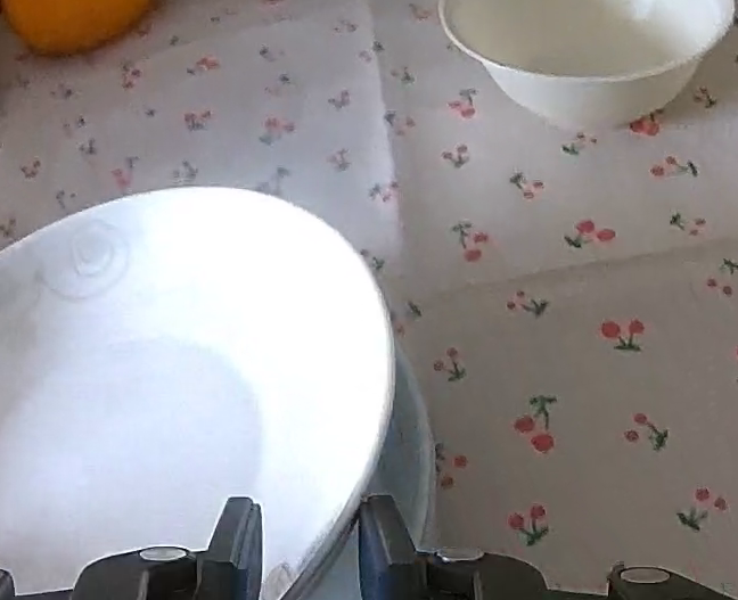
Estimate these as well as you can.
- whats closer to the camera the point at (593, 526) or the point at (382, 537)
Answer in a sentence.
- Comparing the point at (593, 526) with the point at (382, 537), the nearer to the camera is the point at (382, 537).
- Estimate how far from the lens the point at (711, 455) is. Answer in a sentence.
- The point at (711, 455) is at a depth of 22.8 cm.
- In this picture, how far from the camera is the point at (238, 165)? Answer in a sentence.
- The image puts the point at (238, 165) at a depth of 35.5 cm.
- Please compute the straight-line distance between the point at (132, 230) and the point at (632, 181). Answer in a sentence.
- From the point at (132, 230) to the point at (632, 181) it is 18.2 cm.
